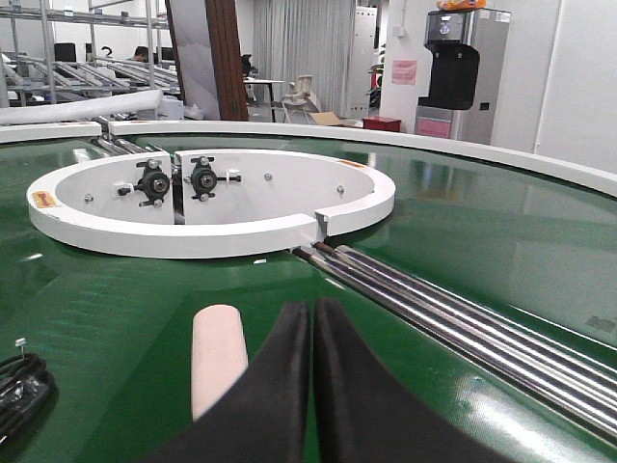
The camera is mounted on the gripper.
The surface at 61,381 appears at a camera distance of 39cm.
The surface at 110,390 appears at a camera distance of 38cm.
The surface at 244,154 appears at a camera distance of 117cm.
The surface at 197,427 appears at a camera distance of 7cm.
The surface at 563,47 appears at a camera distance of 338cm.
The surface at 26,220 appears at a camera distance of 74cm.
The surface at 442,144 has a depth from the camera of 152cm.
